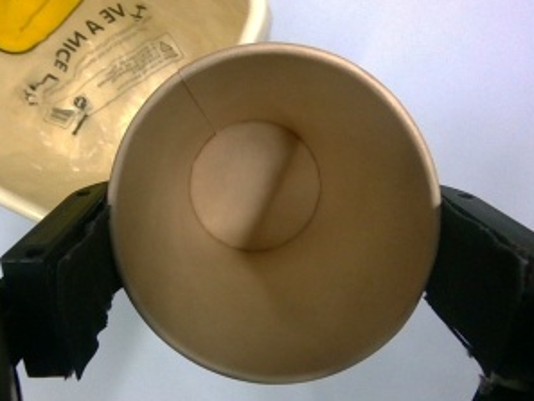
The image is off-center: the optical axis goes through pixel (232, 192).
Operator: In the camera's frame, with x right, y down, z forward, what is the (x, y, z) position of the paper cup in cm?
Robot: (1.7, 0.8, 16.3)
